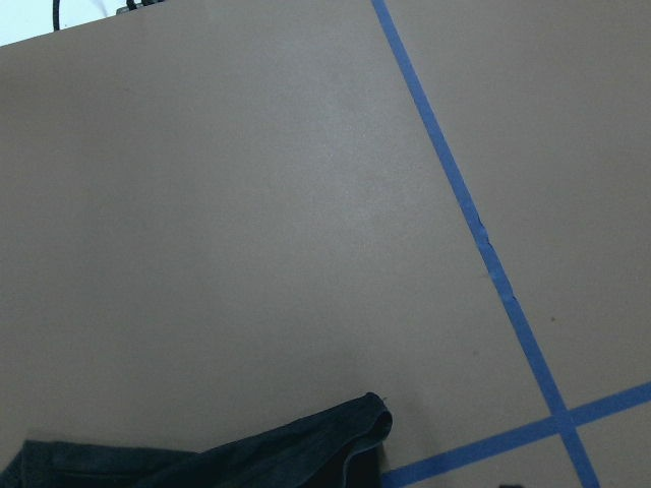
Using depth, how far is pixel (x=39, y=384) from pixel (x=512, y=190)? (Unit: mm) ~338 millimeters
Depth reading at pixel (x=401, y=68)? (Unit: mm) ~368 millimeters
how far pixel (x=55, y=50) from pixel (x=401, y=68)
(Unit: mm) ~283 millimeters
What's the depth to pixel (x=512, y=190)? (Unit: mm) ~329 millimeters
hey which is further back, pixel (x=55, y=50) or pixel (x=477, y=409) Pixel (x=55, y=50)
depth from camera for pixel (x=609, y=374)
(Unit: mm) ~286 millimeters
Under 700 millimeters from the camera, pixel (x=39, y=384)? Yes
